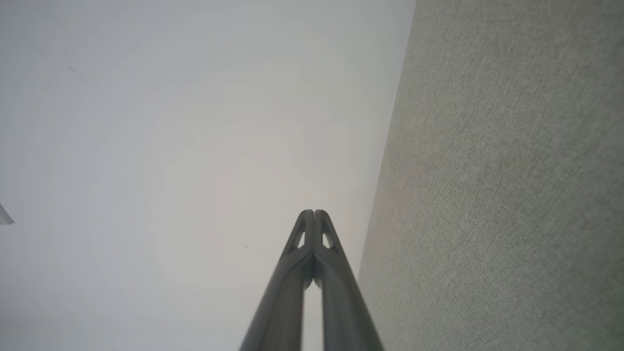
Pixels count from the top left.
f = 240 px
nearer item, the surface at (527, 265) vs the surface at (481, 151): surface at (527, 265)
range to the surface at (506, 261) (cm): 14.7
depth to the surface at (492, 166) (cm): 15.7
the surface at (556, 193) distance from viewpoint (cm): 11.5
